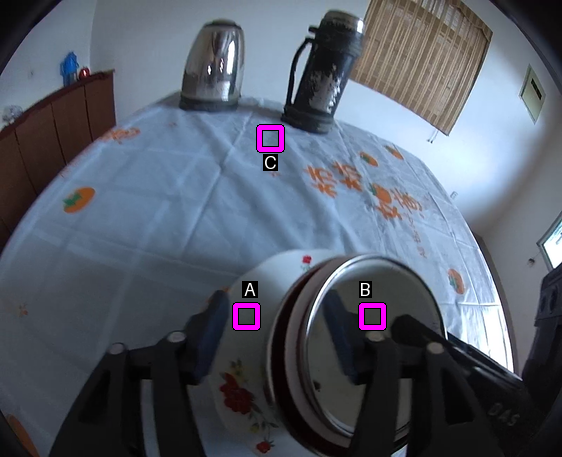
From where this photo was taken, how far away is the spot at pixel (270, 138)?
15.6 inches.
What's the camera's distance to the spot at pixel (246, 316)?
5.3 inches.
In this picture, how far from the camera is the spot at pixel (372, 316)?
5.3 inches.
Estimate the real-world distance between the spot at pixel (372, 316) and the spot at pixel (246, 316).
3.5 inches.
